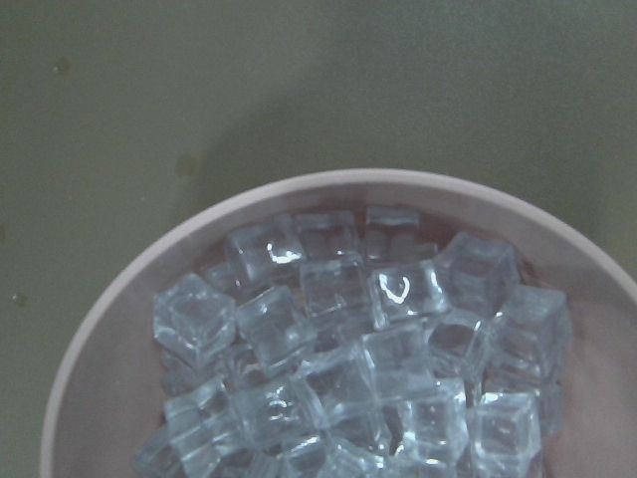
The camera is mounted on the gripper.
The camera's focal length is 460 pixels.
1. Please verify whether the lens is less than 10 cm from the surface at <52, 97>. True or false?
False.
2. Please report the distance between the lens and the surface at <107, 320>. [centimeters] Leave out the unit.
14
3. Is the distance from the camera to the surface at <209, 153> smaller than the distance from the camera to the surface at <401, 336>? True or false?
False.
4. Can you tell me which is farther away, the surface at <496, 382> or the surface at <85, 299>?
surface at <85, 299>
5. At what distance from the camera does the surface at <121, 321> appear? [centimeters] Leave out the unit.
15
